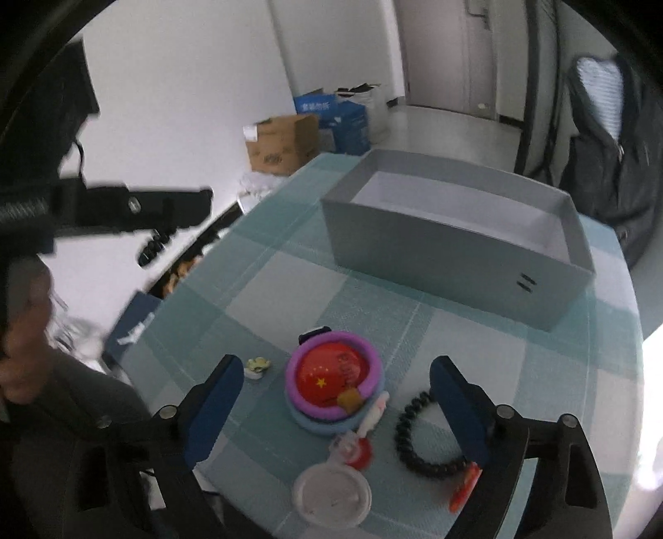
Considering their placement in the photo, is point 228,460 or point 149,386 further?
point 149,386

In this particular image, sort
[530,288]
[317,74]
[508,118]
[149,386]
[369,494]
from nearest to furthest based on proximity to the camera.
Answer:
[369,494] < [530,288] < [149,386] < [317,74] < [508,118]

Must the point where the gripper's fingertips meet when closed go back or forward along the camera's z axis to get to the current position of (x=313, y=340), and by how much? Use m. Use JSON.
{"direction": "forward", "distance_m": 0.019}

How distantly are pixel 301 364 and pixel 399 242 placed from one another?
3.69 inches

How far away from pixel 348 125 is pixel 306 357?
4.010 feet

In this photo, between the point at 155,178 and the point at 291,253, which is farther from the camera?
the point at 155,178

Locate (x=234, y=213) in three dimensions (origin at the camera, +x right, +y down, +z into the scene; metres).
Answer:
(-0.448, -0.318, 1.006)

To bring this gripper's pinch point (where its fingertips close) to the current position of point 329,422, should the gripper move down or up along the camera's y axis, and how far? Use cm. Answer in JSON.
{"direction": "down", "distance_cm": 3.6}

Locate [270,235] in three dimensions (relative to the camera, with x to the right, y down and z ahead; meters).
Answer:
(-0.067, -0.052, 0.243)

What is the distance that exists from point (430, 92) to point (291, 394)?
8.314ft

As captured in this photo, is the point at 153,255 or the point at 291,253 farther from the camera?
the point at 291,253

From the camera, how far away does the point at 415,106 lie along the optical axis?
1.852 meters

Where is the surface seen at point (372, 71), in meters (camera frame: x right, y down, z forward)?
(0.258, -1.648, 1.418)

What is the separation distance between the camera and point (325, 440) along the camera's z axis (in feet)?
0.409

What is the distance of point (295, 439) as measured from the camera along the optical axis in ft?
0.416

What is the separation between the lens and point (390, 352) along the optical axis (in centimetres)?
15.3

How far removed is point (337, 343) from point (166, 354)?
0.481 ft

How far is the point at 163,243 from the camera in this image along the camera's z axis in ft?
0.334

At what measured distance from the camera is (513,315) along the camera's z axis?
0.474 ft

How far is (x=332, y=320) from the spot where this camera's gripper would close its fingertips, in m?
0.048

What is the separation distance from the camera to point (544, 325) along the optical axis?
133 mm

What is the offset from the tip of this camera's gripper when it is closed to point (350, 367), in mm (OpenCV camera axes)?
(6, 9, 11)

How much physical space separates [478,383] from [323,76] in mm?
1620

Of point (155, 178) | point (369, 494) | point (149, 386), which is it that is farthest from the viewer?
point (155, 178)

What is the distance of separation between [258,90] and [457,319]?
3.924 ft

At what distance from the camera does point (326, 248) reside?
21.9 cm

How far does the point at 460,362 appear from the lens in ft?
0.461
